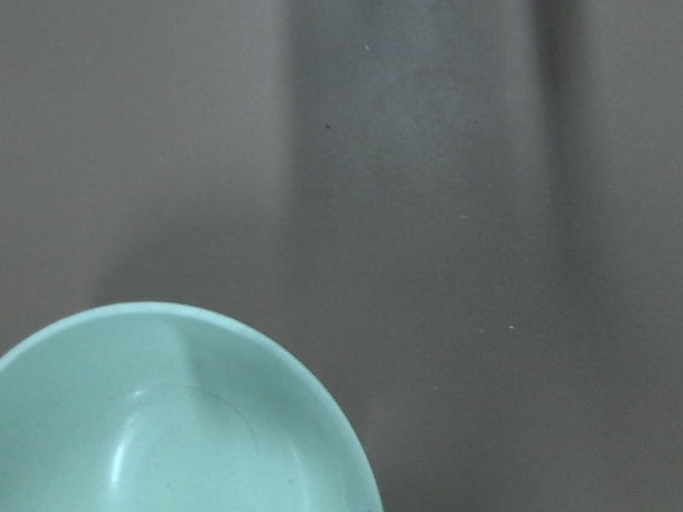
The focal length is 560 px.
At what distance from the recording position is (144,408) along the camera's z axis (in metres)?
0.22

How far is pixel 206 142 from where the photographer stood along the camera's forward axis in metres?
0.28

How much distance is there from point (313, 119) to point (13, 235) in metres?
0.17

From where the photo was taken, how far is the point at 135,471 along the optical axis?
0.22 m

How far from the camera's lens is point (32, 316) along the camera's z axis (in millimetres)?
278

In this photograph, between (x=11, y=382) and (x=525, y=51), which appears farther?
(x=525, y=51)

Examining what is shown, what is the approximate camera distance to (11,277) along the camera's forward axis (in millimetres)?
282

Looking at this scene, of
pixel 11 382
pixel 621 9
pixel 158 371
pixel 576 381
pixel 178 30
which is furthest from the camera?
pixel 178 30

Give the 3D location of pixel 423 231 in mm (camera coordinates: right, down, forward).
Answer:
(39, -12, 264)

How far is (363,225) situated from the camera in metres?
0.27

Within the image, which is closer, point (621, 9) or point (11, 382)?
point (11, 382)

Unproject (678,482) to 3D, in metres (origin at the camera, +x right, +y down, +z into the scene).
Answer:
(0.141, 0.094, 0.238)

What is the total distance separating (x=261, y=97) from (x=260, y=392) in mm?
149

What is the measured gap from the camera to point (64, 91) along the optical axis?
0.967 feet

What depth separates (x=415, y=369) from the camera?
0.26 m

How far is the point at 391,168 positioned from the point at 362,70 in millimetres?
53

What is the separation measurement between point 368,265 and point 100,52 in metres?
0.18

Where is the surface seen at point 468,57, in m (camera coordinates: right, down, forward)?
(0.063, -0.097, 0.274)

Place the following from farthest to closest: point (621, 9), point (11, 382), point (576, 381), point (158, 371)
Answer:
point (621, 9) > point (576, 381) > point (158, 371) > point (11, 382)

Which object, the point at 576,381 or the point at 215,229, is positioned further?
the point at 215,229

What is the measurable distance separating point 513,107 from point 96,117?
0.21 meters

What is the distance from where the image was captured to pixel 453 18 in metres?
0.28

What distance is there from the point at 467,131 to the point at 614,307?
0.10 metres
